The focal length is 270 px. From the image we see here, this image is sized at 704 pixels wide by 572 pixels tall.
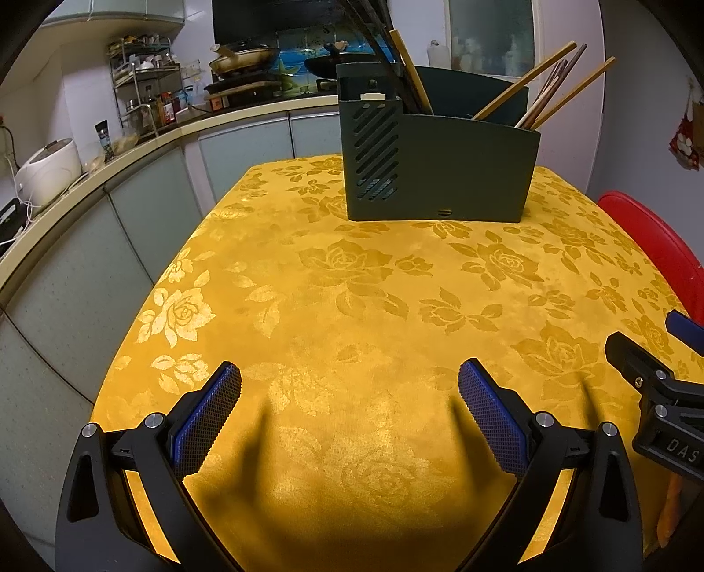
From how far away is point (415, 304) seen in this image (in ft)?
0.624

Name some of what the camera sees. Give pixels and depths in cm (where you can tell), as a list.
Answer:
- kitchen counter (117,169)
- rice cooker (48,172)
- yellow floral cloth (352,308): 19.1 cm
- dark green utensil holder (440,162): 23.1 cm
- red chair (655,246)

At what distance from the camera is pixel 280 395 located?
14.4 centimetres

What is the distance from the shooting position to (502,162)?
8.75 inches

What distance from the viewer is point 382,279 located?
0.695 ft

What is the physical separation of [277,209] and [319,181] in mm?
101

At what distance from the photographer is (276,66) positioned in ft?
3.315

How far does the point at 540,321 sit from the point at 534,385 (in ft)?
0.189

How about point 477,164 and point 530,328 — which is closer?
point 530,328

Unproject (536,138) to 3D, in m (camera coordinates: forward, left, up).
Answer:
(0.196, -0.191, 0.154)

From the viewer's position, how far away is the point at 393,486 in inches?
4.07

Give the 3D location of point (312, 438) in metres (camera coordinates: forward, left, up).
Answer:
(0.125, 0.019, -0.078)

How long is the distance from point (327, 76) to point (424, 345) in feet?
3.759

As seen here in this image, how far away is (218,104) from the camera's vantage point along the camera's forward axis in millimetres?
1019

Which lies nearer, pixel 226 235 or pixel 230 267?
pixel 230 267

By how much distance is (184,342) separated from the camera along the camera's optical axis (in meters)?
0.173

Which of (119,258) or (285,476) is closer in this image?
(285,476)

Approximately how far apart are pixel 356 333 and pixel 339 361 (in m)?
0.023
